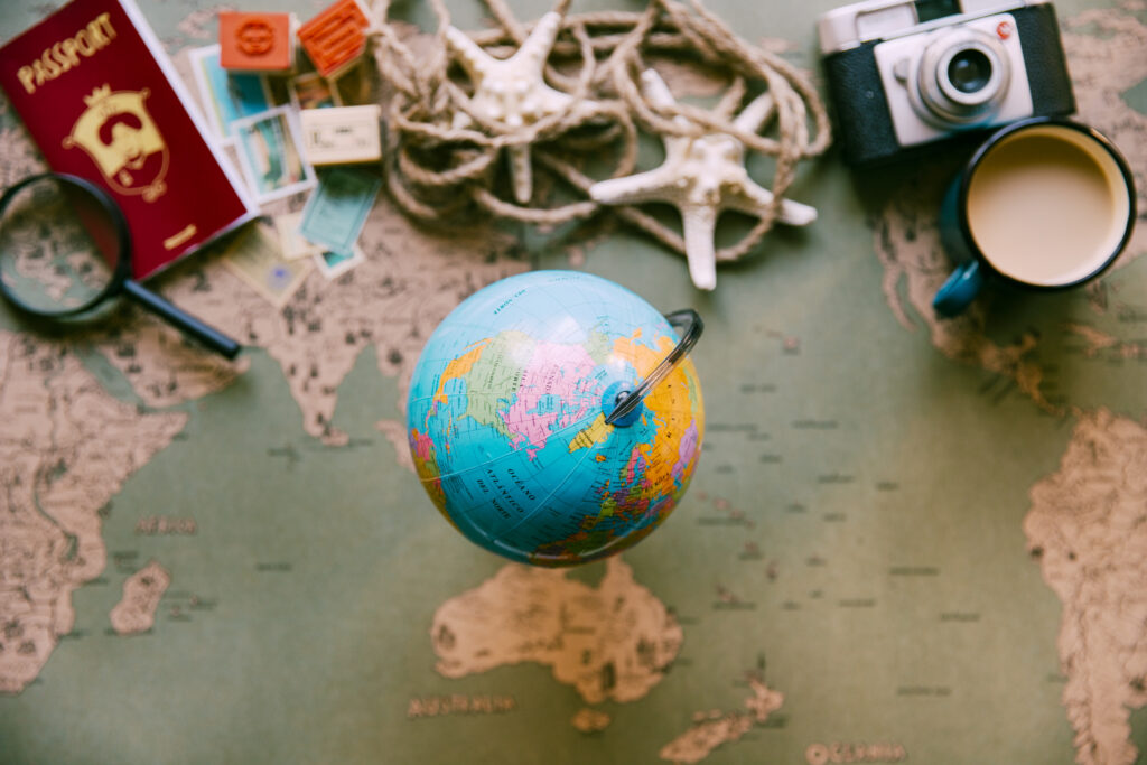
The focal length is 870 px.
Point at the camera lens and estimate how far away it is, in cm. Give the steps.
Position in the image: (962, 76)
Edge pixels: (942, 124), (984, 31)
Span in pixels = sqrt((984 - 942)**2 + (124 - 31)**2) = 102 px
True span ~ 4.9 cm
Depth = focal length * true span / span in pixels = 870 * 4.9 / 102 = 41.8 cm
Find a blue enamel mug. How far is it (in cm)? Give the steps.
Position in the image: (1036, 211)
Edge pixels: (933, 300), (1120, 154)
Span in pixels = sqrt((1120 - 933)**2 + (300 - 154)**2) = 237 px
True span ~ 11.7 cm
Depth = focal length * true span / span in pixels = 870 * 11.7 / 237 = 42.9 cm
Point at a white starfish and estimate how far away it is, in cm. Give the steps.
Position in the image: (702, 182)
Edge pixels: (642, 90), (803, 225)
Span in pixels = sqrt((803 - 642)**2 + (225 - 90)**2) = 210 px
True span ~ 10.6 cm
Depth = focal length * true span / span in pixels = 870 * 10.6 / 210 = 43.9 cm
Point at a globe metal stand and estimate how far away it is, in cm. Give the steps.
Position in the image: (660, 371)
Edge pixels: (614, 425), (699, 316)
Span in pixels = sqrt((699 - 614)**2 + (425 - 316)**2) = 138 px
True span ~ 4.9 cm
Depth = focal length * true span / span in pixels = 870 * 4.9 / 138 = 30.9 cm
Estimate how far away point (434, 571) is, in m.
0.46
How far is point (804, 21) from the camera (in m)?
0.46
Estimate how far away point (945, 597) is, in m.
0.46
